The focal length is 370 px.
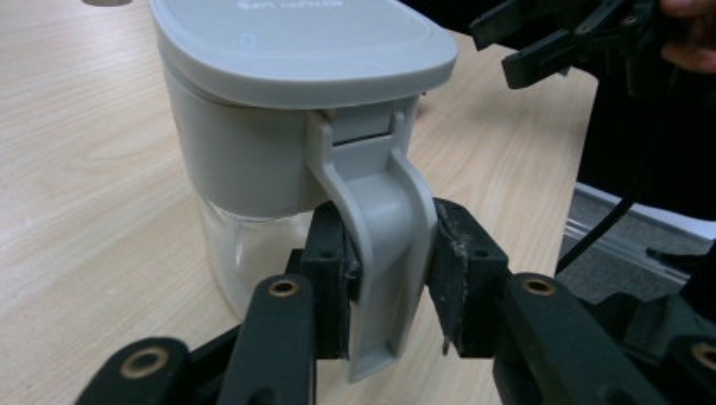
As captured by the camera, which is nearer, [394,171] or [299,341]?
[299,341]

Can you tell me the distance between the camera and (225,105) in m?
0.077

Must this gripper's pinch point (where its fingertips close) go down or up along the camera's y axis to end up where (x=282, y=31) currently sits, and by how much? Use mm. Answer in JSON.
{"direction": "up", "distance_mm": 45}

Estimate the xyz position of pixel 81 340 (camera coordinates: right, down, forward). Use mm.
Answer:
(-107, 53, 140)

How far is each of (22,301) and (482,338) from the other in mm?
178

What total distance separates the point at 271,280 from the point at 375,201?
31 mm

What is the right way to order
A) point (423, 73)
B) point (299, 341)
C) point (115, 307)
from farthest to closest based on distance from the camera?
point (115, 307), point (423, 73), point (299, 341)

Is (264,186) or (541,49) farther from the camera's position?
(541,49)

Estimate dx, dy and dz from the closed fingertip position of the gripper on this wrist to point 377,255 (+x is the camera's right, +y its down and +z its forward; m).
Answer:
(-0.005, 0.005, -0.026)

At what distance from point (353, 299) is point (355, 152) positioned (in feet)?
0.115

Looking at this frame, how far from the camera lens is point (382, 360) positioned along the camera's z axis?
107mm

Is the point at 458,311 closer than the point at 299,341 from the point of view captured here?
No

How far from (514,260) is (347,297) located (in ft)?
0.495

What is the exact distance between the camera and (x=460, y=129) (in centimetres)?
30.3

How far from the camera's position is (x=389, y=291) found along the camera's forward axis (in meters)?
0.094

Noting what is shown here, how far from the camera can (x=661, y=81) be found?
0.275 metres

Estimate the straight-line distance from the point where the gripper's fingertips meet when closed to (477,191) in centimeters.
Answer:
14.8

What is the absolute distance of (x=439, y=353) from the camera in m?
0.157

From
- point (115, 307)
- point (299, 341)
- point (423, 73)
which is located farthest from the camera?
point (115, 307)

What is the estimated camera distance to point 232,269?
173 millimetres

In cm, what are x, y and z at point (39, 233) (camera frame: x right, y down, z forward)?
(-15.1, 1.5, 17.3)

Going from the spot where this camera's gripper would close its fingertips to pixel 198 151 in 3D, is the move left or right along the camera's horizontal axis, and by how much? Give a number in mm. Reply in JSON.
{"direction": "left", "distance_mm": 57}

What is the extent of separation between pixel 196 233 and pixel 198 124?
0.380ft

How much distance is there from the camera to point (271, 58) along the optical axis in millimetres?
71

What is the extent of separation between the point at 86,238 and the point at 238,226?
0.070m

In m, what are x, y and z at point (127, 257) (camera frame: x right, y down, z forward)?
(-0.108, 0.026, 0.170)

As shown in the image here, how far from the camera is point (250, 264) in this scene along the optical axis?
17.7 centimetres
